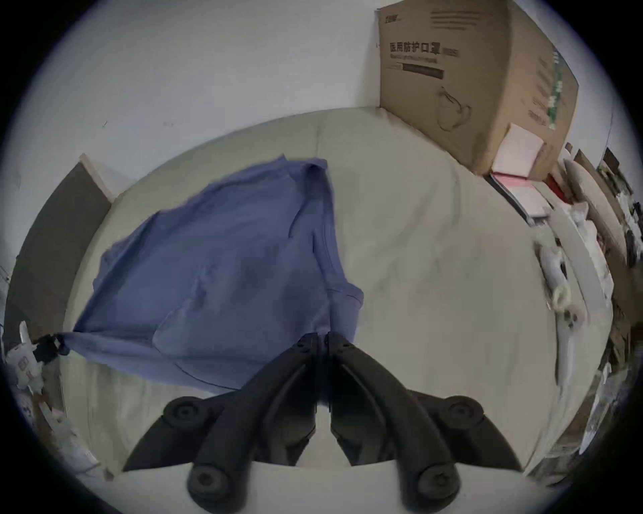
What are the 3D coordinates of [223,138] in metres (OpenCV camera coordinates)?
(-0.387, -0.468, 0.591)

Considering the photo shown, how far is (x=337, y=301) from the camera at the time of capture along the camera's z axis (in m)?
0.178

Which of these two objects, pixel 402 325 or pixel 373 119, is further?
pixel 373 119

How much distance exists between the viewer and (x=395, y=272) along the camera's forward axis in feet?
0.717

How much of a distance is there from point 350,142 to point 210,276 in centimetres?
42.7

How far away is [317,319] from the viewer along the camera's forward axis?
0.552 feet

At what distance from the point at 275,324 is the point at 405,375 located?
14.1 cm

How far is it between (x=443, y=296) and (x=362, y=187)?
8.49 inches

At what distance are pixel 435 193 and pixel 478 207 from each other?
0.300ft

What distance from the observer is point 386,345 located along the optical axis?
0.175 metres

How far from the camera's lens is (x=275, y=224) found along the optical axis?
0.815 feet

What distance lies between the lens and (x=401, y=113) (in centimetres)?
55.6

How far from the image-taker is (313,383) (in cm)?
7.9

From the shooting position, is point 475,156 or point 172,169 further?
point 172,169

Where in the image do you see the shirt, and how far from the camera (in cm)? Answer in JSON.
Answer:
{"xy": [223, 257], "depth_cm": 23.2}

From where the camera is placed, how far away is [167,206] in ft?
1.219

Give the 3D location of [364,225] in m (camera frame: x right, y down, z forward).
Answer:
(0.060, -0.045, 0.262)

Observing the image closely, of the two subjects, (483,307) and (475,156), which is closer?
(483,307)
